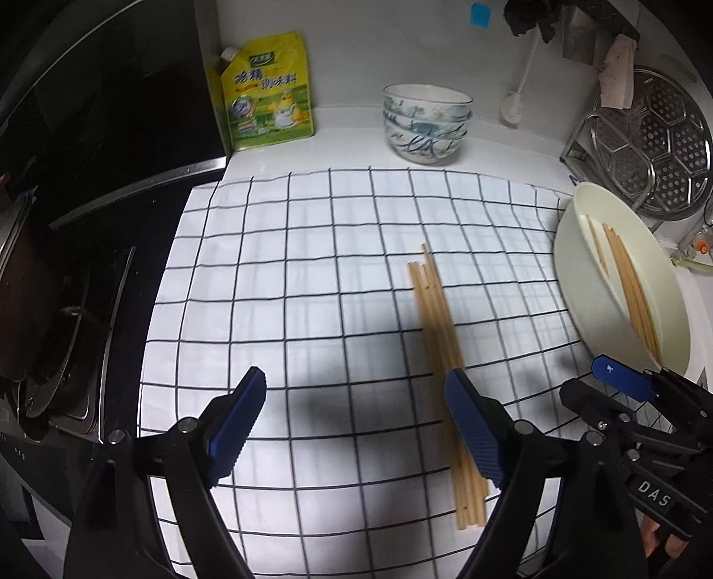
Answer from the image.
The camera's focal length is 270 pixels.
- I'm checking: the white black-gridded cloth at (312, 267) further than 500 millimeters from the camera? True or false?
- false
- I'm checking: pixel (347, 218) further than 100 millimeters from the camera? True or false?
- true
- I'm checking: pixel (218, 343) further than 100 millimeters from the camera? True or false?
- true
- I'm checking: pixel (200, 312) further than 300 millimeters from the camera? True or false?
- false
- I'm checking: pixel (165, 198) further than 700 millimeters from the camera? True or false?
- false
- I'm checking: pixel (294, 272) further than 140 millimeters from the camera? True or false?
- true
